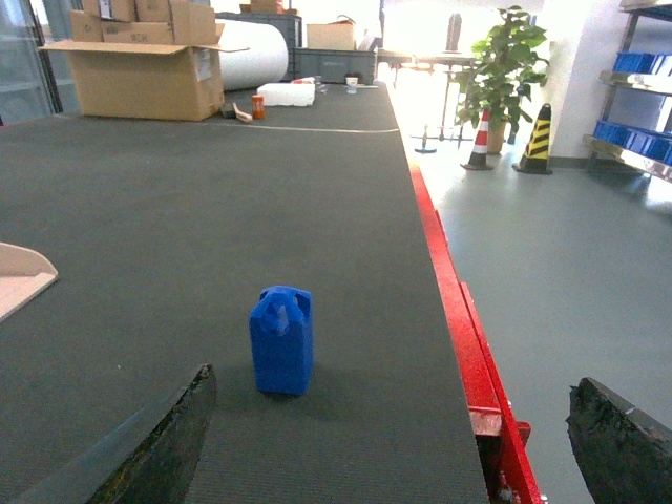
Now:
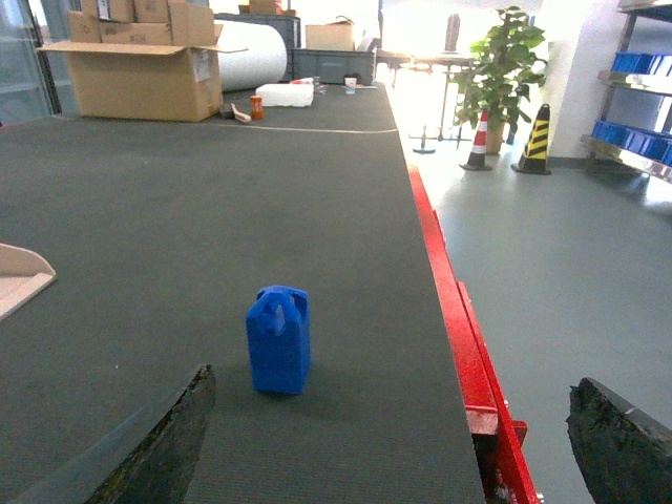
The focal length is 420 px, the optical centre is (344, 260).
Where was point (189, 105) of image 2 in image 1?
[190, 104]
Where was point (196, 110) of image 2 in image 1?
[198, 110]
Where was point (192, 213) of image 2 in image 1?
[194, 213]
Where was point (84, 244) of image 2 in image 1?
[86, 243]
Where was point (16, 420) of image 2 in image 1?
[18, 420]
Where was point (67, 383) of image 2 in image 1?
[70, 383]
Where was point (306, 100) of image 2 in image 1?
[307, 99]
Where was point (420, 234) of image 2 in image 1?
[422, 234]
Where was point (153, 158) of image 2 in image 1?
[155, 157]
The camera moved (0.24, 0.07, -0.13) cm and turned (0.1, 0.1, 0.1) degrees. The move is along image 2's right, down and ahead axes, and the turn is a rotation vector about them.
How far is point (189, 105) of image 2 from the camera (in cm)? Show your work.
Same point in image 1: (190, 104)
Lens distortion: small
Without the rotation = (190, 104) rotated by (-0.1, -0.1, -0.1) degrees = (189, 105)
Shift in x = 189 − 189 = 0 px, too small to triangulate
Depth ≈ 145.9 cm
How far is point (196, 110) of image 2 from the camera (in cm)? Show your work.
Same point in image 1: (198, 110)
Lens distortion: small
Without the rotation = (198, 110) rotated by (-0.1, -0.1, -0.1) degrees = (197, 111)
Shift in x = 197 − 196 = 1 px, too small to triangulate
Depth ≈ 147.0 cm
